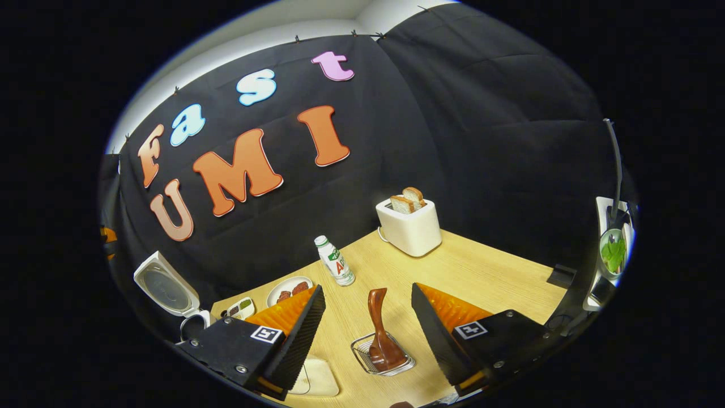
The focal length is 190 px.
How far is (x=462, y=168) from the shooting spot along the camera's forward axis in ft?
2.380

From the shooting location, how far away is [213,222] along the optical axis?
0.614 meters

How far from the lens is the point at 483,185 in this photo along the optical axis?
2.193 feet

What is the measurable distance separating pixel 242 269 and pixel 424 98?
51.75 inches

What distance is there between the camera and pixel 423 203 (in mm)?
504

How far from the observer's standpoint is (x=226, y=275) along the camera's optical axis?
0.679 metres

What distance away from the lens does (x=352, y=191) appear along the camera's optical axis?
78.4cm

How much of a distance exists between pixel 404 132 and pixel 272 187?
648 mm

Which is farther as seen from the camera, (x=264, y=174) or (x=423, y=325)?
(x=264, y=174)

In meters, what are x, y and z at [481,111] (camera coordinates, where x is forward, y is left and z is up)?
(0.523, -0.473, 0.444)

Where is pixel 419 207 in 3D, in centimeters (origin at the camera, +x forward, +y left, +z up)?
(50.2, -15.6, 0.2)

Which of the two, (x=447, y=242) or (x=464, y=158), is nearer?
(x=447, y=242)

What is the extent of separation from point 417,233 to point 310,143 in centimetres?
56.5

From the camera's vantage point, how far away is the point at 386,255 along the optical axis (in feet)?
1.959

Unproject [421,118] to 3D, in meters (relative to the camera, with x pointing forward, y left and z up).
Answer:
(0.774, -0.281, 0.507)

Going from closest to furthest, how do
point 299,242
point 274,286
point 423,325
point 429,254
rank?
1. point 423,325
2. point 429,254
3. point 274,286
4. point 299,242

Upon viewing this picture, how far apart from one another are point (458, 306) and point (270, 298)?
686 millimetres

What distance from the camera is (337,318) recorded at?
0.387 m

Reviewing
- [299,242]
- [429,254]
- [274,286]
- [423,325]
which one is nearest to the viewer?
[423,325]

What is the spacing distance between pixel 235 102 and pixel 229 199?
1.643 feet

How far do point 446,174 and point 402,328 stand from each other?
2.542 ft

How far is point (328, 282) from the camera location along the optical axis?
0.557 m

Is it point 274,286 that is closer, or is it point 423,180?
point 274,286
